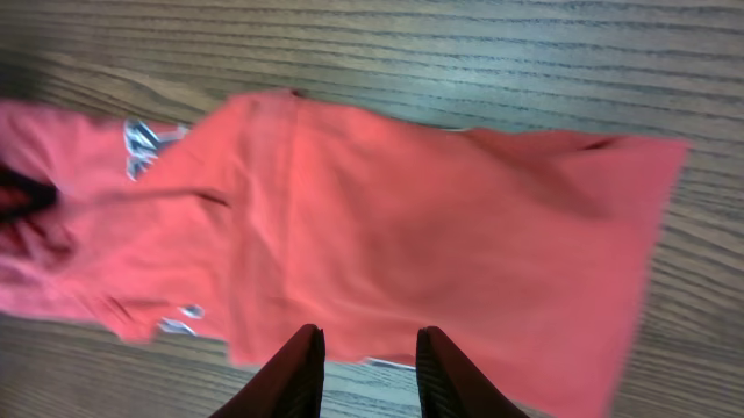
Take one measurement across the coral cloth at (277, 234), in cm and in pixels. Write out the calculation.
Real size ≈ 39.1 cm
Opposite edges: (57, 206), (643, 282)
Size in the image = √((643 - 57)² + (282 - 206)²) = 591 px
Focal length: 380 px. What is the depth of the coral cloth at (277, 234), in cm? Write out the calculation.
Depth = focal length × real size / size in the image = 380 × 39.1 / 591 = 25.1 cm
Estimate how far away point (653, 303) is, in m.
0.21
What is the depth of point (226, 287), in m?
0.26
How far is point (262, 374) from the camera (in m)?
0.07
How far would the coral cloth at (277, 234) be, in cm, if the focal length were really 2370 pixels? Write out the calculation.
Depth = focal length × real size / size in the image = 2370 × 39.1 / 591 = 156.8 cm
